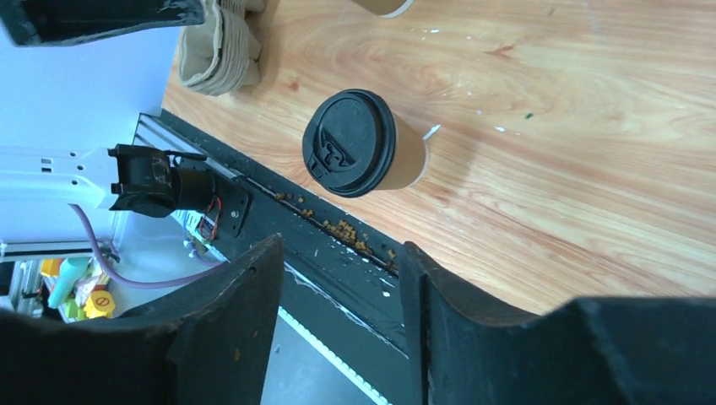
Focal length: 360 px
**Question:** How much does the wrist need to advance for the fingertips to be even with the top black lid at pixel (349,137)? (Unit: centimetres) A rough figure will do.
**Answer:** 14

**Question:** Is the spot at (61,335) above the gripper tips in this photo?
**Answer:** No.

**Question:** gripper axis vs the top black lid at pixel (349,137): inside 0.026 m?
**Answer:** No.

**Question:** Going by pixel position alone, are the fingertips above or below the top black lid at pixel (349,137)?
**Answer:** Below.

